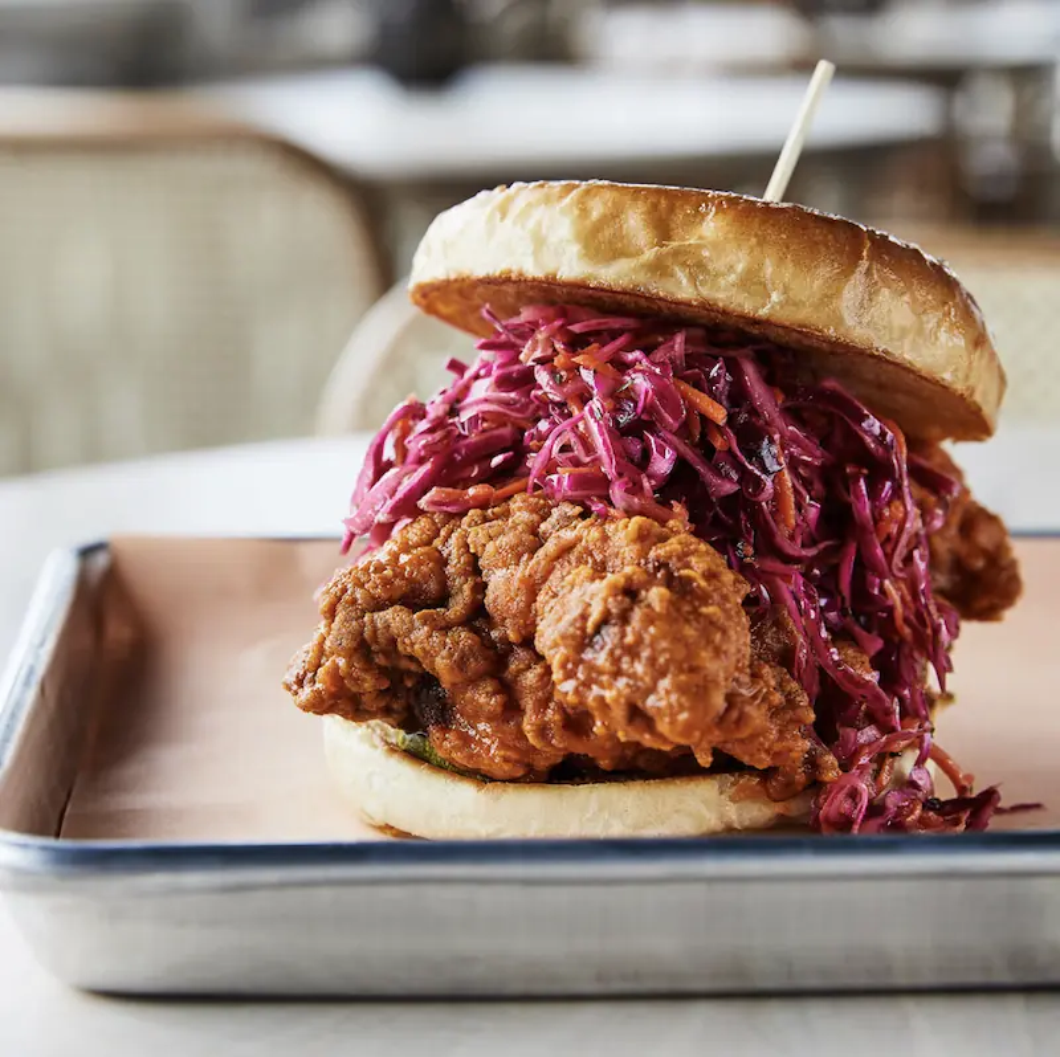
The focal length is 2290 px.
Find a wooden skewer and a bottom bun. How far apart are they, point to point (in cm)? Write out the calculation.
Wooden skewer: at (799, 131), depth ~ 45.2 cm
Bottom bun: at (538, 807), depth ~ 41.3 cm
Gap in the image plane ~ 13.9 cm
Depth gap = 45.2 - 41.3 = 3.9 cm
Distance = sqrt(gap in the image plane**2 + depth gap**2) = sqrt(13.9**2 + 3.9**2) = 14.4 cm
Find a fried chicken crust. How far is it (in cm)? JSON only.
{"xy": [553, 647], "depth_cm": 39.4}
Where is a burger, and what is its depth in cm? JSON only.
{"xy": [667, 531], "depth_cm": 40.4}
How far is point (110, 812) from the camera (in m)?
0.447
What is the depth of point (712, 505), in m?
0.424
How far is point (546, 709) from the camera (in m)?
0.405
